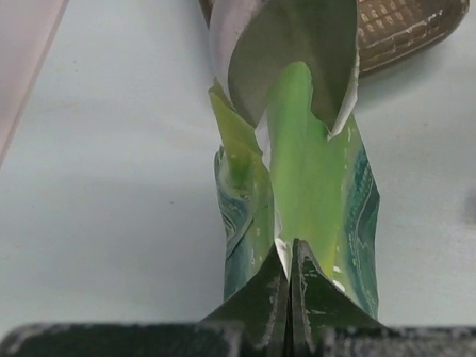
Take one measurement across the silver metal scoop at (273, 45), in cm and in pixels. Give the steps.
Physical size ~ 7.4 cm
Opposite edges: (209, 44), (356, 47)
Apparent size = sqrt((356 - 209)**2 + (47 - 44)**2) = 147 px
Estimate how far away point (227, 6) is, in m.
0.180
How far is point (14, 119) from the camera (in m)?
0.523
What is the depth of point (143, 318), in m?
0.430
